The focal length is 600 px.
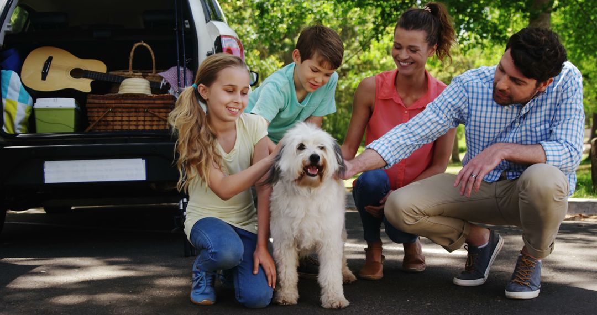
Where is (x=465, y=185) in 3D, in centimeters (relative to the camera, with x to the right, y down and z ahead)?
(90, 15, 322)

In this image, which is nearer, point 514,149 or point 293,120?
point 514,149

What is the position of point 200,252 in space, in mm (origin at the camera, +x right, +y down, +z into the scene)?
(-540, 528, 3305)

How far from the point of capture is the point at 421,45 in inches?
151

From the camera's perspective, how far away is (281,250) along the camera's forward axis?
3271 mm

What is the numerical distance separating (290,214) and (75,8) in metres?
4.08

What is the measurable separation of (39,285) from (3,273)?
0.44 m

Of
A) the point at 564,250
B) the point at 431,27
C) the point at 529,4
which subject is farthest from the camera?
the point at 529,4

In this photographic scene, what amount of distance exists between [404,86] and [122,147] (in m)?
2.03

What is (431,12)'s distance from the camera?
3.98 meters

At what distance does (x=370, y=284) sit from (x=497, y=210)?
87cm

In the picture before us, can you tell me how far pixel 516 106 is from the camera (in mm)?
3383

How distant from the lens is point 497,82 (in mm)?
3285

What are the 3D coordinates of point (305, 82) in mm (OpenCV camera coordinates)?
(50, -507, 4012)

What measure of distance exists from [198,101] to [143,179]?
3.64ft

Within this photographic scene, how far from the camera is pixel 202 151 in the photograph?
10.7ft

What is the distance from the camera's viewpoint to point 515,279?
3285 mm

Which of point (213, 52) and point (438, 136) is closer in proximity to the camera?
point (438, 136)

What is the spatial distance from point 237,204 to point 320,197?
23.2 inches

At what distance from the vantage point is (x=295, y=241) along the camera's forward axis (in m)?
3.26

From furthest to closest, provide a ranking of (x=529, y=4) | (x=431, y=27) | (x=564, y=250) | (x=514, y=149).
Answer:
(x=529, y=4) → (x=564, y=250) → (x=431, y=27) → (x=514, y=149)

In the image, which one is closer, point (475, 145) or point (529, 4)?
point (475, 145)

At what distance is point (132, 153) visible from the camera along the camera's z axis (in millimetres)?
4273
